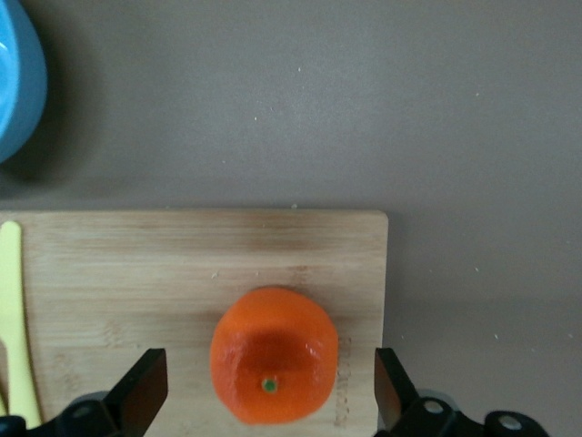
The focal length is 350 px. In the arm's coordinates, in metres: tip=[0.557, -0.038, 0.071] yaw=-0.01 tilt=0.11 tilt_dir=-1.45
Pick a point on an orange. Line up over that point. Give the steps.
Orange: at (273, 357)
Going straight down, the gripper lands at: (273, 336)
Error right in the picture ≈ -0.001 m
Error up in the picture ≈ -0.010 m
Picture right, in the arm's axes = (cos(yaw), sin(yaw)) = (cos(-0.01), sin(-0.01)) = (1.000, -0.010)
Picture up, in the arm's axes = (-sin(yaw), cos(yaw)) = (0.010, 1.000)
Move = error right × picture right + error up × picture up = -0.001 × (1.000, -0.010) + (-0.010) × (0.010, 1.000) = (-0.001, -0.010) m
Goal = tip + move = (0.557, -0.038) + (-0.001, -0.010) = (0.556, -0.048) m
Distance to move = √((-0.001)² + (-0.010)²) = 0.010 m
Lined up to begin with (within 0.02 m)? 0.010 < 0.02, so yes
